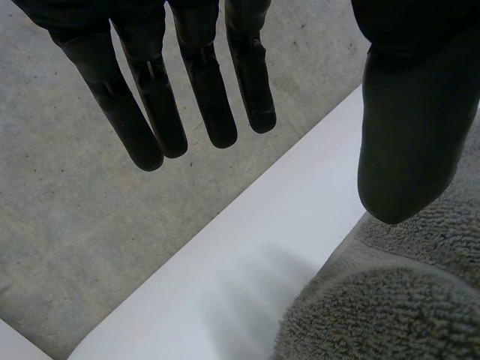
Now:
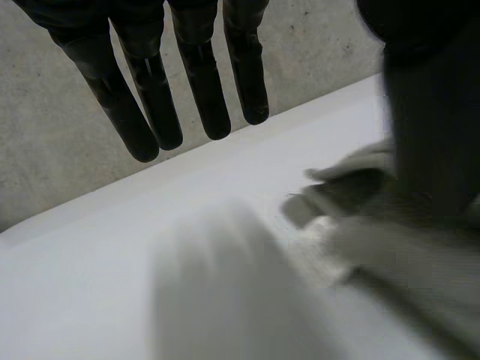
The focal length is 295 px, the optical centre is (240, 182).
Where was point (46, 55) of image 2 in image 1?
[65, 148]
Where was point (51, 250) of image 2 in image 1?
out of view
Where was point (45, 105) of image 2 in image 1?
[76, 200]
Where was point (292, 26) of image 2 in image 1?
[294, 42]
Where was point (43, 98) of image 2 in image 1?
[73, 194]
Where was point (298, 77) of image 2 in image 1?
[316, 88]
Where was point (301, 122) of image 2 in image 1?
[352, 125]
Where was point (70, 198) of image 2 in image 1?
[128, 293]
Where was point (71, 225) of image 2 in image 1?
[158, 324]
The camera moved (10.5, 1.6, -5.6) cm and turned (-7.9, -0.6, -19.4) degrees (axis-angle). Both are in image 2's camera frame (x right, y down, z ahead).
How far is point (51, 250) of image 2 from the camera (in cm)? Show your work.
Match in image 1: out of view, so can't triangulate
Depth ~ 34.6 cm
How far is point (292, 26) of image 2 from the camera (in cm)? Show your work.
Match in image 1: (294, 42)
Lens distortion: small
With the camera's turn undone = (294, 42) rotated by (7.9, 0.6, 19.4) degrees = (355, 18)
Parallax in x = 355 - 292 = 63 px
Pixels from centre = 355 - 240 = 115 px
Depth = (focal length * move right - pixels from centre * move ahead) / parallax = (295 * 10.5 - 115 * (-5.6)) / 63 = (3097.5 - (-644)) / 63 = 3741.5 / 63 = 59.4 cm
